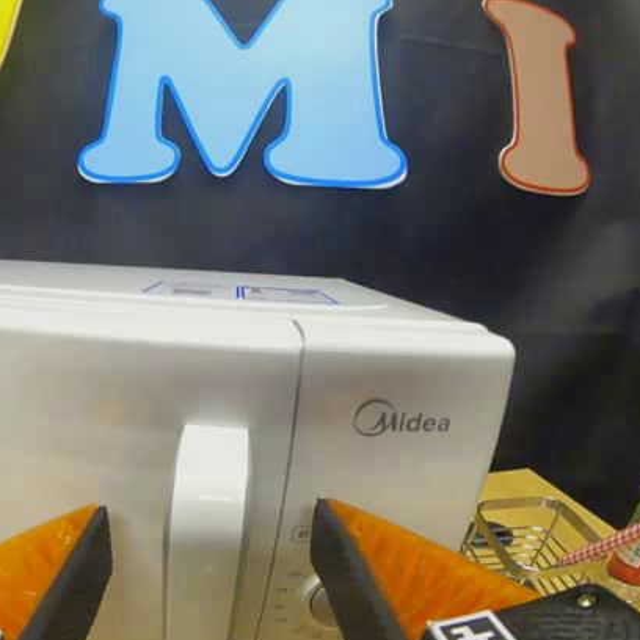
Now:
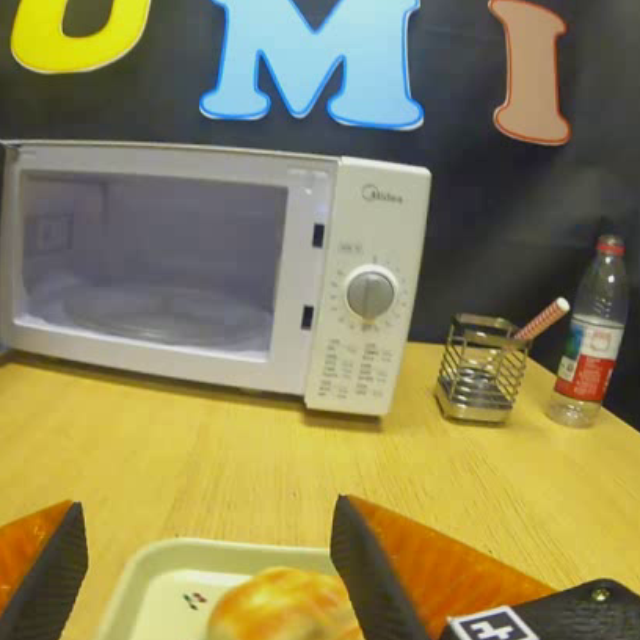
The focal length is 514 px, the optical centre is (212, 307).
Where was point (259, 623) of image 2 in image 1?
out of view
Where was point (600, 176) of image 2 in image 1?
[627, 231]
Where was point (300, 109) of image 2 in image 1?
[223, 162]
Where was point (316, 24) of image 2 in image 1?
[245, 35]
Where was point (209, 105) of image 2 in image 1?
[91, 164]
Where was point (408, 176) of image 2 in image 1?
[479, 357]
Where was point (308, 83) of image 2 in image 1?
[234, 124]
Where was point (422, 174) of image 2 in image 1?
[509, 349]
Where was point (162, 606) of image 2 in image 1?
out of view
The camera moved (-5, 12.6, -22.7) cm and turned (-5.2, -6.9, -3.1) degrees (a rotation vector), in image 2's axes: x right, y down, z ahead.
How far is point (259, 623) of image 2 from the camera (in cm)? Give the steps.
Match in image 1: out of view, so can't triangulate
Depth ≈ 14.8 cm
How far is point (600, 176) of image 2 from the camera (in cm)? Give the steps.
Match in image 1: (627, 231)
Lens distortion: too large to triangulate
Depth ≈ 61.8 cm
